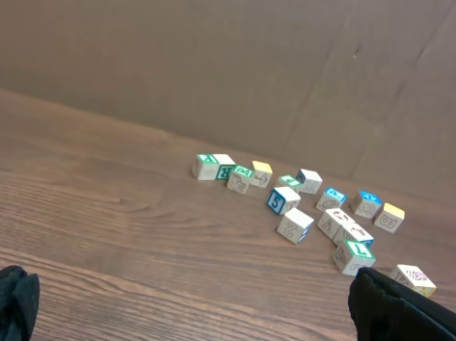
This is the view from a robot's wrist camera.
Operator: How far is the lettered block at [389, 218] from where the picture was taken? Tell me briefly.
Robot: 47.9 centimeters.
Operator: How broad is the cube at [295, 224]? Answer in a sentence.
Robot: It's about 3.5 centimeters across.
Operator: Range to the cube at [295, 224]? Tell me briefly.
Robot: Approximately 39.7 centimeters.
